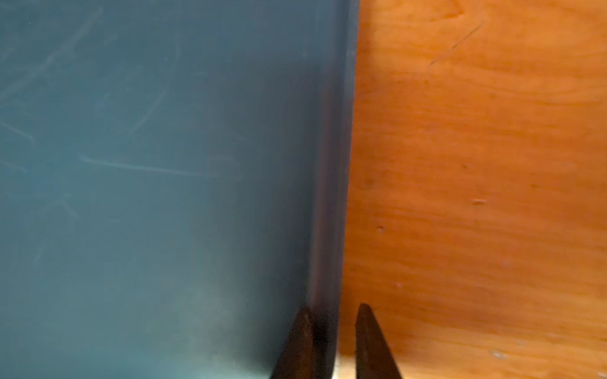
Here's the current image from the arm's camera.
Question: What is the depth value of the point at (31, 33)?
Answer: 3.8 inches

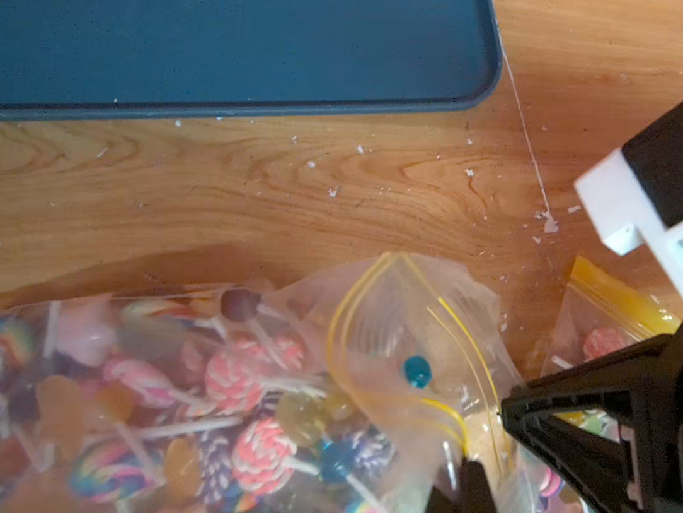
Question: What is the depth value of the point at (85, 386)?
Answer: 7.4 inches

